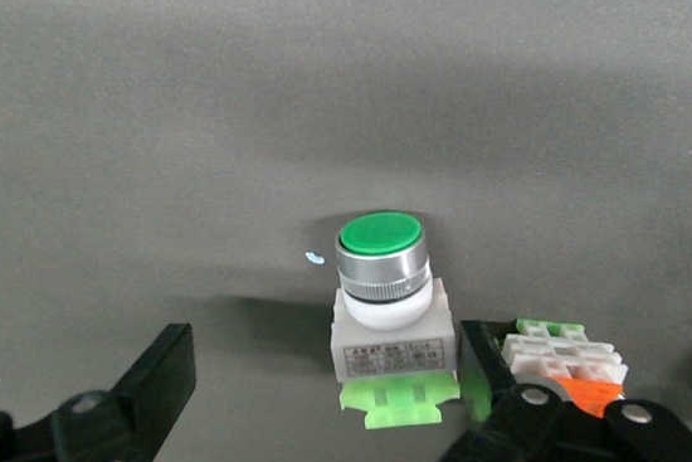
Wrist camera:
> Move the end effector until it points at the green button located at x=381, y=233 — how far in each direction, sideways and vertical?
right 0.02 m, then up 0.05 m
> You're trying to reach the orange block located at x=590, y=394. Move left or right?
right
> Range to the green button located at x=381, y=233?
0.14 m
